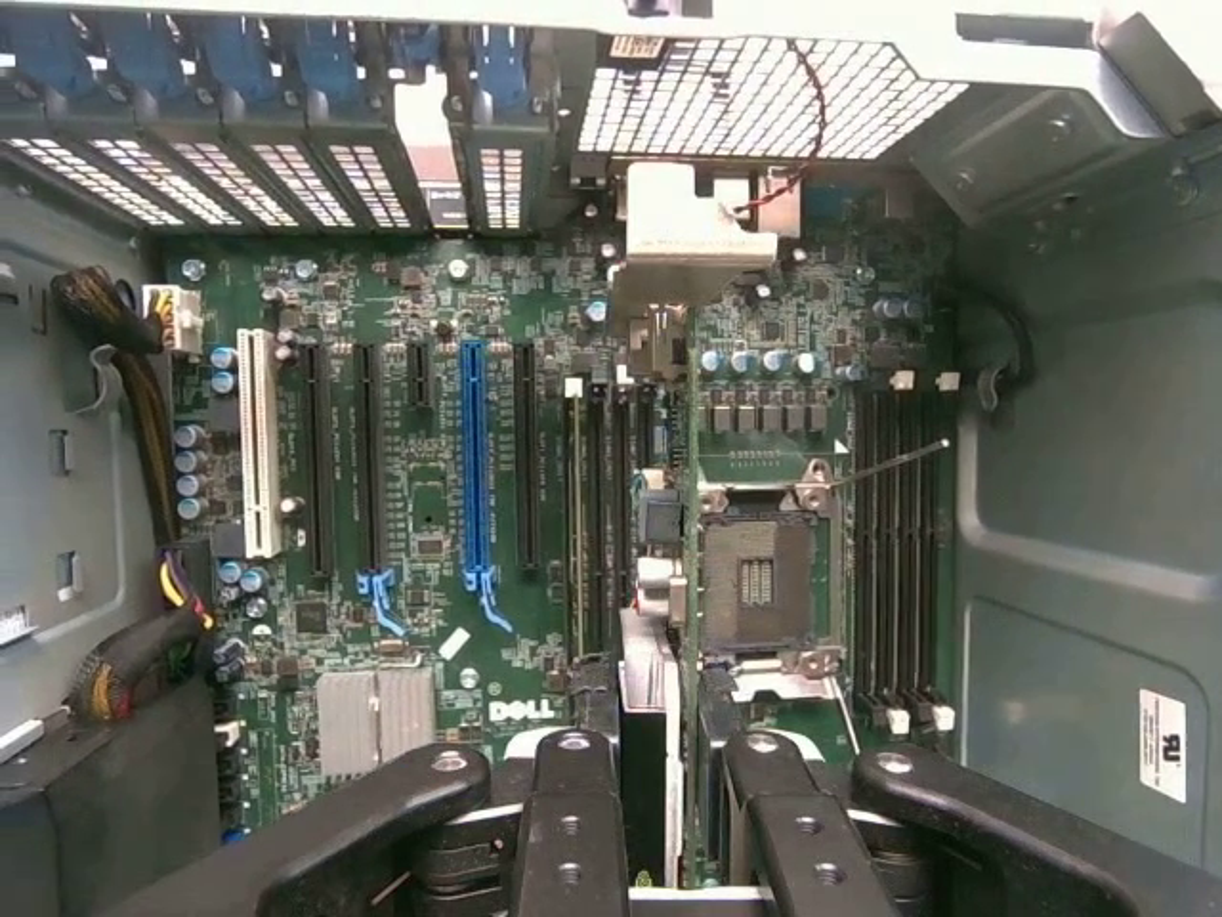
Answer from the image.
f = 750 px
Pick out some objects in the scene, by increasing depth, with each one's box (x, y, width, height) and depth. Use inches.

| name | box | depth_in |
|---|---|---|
| black cable bundle | [52, 267, 162, 453] | 8.8 |
| green motherboard | [166, 203, 787, 626] | 11.6 |

